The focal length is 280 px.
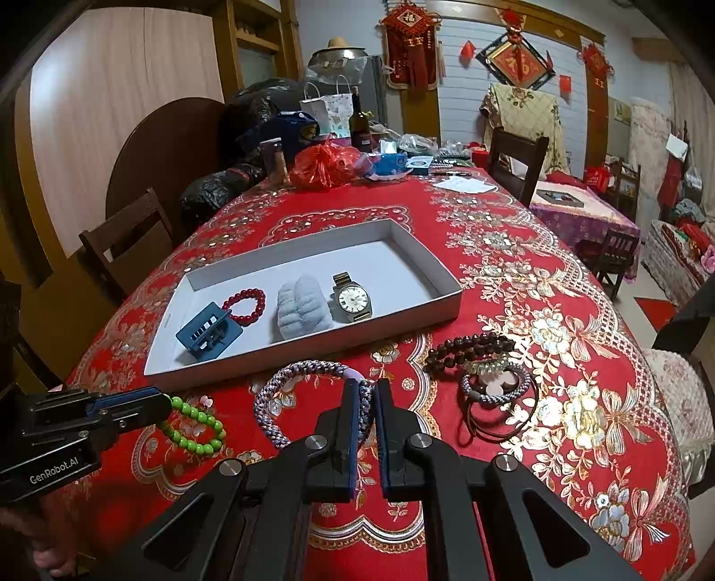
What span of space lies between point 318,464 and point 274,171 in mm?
955

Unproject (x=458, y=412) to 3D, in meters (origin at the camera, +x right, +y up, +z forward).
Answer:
(0.078, -0.074, 0.199)

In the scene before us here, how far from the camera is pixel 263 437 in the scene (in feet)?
0.658

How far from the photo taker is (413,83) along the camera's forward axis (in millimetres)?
1876

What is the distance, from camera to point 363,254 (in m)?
0.397

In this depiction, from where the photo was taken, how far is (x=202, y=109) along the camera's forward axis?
1018 millimetres

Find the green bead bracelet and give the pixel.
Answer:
[197,425]

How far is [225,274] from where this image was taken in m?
0.392

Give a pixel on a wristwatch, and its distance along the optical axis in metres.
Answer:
[352,301], 0.290 metres

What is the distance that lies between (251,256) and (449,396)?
33.7 centimetres

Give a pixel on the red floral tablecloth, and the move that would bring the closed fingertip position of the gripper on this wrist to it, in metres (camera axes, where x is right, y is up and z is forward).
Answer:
(559,313), offset (0.232, 0.042, 0.132)

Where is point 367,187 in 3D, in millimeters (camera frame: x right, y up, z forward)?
(20, 357, 697)

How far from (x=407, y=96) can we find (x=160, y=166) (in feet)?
7.575

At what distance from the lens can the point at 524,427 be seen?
176 mm

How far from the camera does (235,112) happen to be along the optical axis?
107.5 cm

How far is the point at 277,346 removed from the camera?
0.767 ft

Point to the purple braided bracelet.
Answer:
[286,398]

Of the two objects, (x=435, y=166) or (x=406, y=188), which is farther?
(x=435, y=166)

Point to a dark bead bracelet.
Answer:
[469, 349]

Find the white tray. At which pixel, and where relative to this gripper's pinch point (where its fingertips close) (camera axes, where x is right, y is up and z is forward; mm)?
(406,257), offset (64, 121, 248)

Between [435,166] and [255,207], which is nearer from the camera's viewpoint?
[255,207]

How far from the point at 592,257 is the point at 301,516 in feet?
6.478

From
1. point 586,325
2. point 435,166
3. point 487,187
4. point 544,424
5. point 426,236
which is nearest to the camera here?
point 544,424
